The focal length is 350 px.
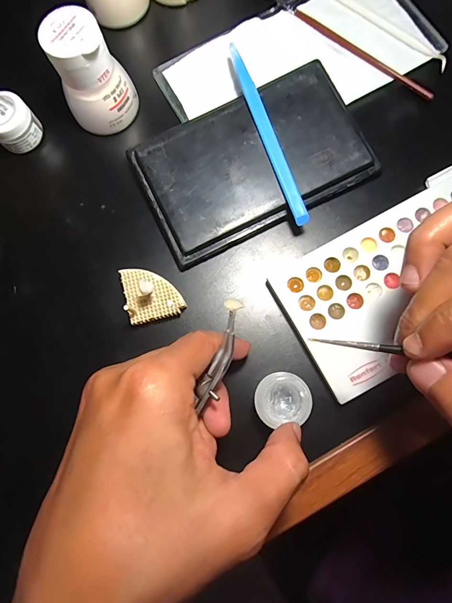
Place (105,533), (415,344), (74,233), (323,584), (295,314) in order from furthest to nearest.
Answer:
(323,584) > (74,233) > (295,314) > (415,344) > (105,533)

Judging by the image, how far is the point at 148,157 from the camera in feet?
0.790

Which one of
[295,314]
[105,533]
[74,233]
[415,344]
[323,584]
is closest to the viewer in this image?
[105,533]

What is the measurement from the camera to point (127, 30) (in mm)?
298

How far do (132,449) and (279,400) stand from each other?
0.364ft

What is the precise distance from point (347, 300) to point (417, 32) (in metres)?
0.213

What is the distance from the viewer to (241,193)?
0.234 metres

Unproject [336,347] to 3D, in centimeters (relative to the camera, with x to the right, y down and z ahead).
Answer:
(6.9, 2.9, 21.5)

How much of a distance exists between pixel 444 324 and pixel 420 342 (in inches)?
0.46

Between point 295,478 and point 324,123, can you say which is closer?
point 295,478

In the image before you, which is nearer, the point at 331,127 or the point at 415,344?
the point at 415,344

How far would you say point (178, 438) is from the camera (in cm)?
13.3

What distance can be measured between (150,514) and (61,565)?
3.2cm

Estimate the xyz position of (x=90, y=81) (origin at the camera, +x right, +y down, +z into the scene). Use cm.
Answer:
(-8.8, -14.3, 22.5)

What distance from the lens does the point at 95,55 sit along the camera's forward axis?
214 millimetres

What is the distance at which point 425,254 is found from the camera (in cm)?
14.8

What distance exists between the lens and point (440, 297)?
0.449 ft

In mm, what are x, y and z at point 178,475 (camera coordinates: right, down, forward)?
(-17, 64, 128)

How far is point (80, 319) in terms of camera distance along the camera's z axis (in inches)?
9.35

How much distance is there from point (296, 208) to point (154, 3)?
0.226m

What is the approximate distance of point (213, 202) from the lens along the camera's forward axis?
0.767 ft

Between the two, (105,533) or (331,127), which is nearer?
(105,533)

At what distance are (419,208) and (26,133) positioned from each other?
0.925ft
